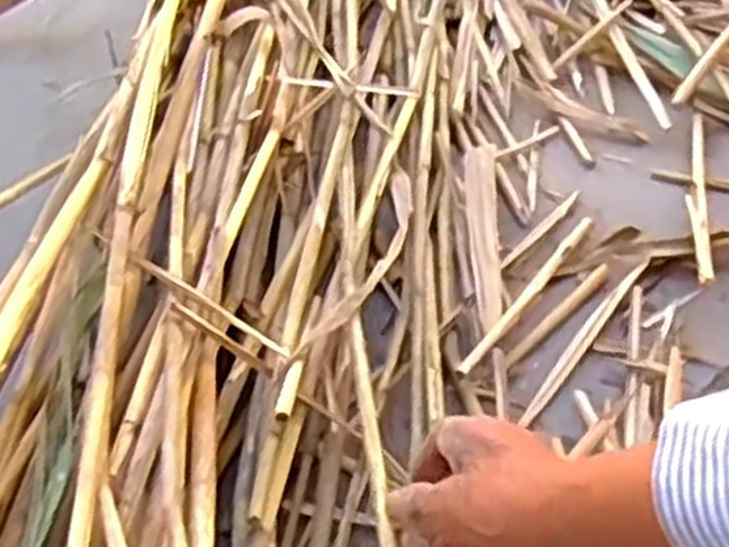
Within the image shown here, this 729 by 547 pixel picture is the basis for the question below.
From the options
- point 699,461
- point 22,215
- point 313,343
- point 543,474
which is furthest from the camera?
point 22,215

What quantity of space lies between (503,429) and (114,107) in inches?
13.22

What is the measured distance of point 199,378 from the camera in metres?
0.608

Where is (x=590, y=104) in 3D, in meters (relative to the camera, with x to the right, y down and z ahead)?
(0.191, -0.143, 0.832)

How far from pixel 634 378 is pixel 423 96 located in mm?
274

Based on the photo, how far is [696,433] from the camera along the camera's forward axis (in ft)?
1.281

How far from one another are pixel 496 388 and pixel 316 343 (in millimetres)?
147

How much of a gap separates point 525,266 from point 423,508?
0.293 meters

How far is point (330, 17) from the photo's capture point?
2.672 feet

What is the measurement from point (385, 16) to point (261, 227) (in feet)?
0.793

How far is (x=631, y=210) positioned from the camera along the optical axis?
78.0cm

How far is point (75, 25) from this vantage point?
946 millimetres

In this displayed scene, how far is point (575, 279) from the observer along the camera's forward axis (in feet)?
2.433

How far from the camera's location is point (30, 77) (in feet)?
2.964

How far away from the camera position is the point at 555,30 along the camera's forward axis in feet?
2.917

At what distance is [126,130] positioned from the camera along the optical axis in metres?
0.636

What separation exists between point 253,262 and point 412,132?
0.596 ft

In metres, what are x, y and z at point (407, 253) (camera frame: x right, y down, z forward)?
(0.031, -0.015, 0.705)

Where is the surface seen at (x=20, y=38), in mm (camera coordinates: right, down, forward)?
(-330, -225, 930)

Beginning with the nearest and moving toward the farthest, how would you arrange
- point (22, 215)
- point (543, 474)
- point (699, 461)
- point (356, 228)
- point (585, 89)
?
1. point (699, 461)
2. point (543, 474)
3. point (356, 228)
4. point (22, 215)
5. point (585, 89)

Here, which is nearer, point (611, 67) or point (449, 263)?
point (449, 263)

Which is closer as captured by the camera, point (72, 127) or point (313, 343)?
point (313, 343)

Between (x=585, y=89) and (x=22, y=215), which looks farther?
(x=585, y=89)
